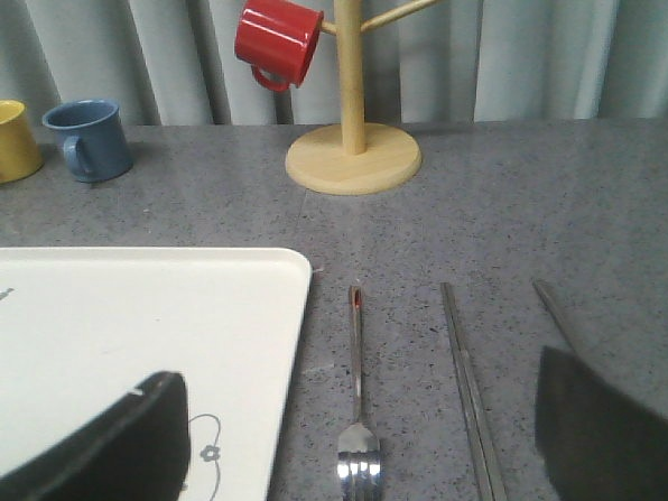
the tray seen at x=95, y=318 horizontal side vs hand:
Left
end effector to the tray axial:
280 millimeters
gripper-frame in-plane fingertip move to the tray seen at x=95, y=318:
202 millimeters left / 122 millimeters down
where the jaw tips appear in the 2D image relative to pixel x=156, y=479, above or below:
Above
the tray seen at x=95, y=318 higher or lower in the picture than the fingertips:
Higher
